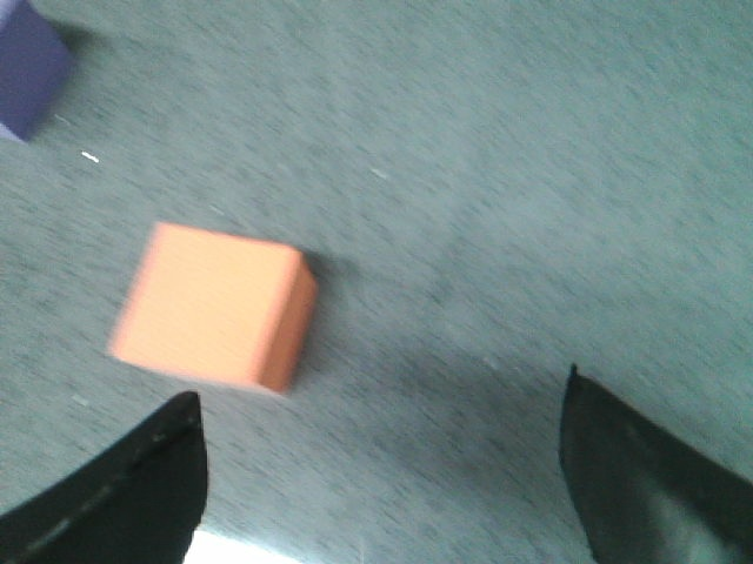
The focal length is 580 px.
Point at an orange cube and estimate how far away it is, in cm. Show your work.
Position in the image: (218, 310)
Opposite edges: (200, 378), (229, 236)
Apparent size = √((229 − 200)² + (378 − 236)²) = 145 px
Physical size ≈ 6.1 cm
Depth = focal length × physical size / apparent size = 580 × 6.1 / 145 = 24.4 cm
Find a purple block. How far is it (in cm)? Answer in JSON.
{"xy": [35, 59], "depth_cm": 31.6}
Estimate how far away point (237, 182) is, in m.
0.323
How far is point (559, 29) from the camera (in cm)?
35.2
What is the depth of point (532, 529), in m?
0.266
